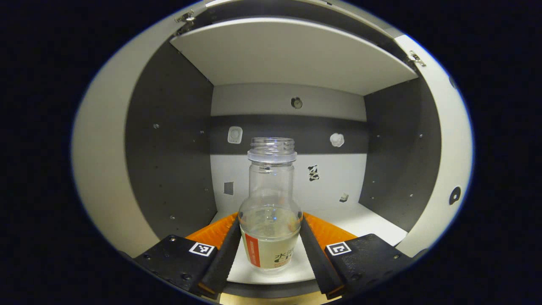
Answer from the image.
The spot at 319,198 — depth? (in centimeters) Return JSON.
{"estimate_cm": 35.7}
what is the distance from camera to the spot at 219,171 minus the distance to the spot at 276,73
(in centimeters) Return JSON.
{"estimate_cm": 6.3}
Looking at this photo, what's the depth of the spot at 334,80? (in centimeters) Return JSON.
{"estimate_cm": 27.9}
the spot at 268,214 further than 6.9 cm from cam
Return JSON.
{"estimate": true}
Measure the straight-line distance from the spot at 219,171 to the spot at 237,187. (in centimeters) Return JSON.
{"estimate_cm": 6.8}
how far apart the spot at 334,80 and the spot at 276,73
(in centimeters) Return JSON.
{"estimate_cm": 15.6}
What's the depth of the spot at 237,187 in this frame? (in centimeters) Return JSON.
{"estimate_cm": 33.9}
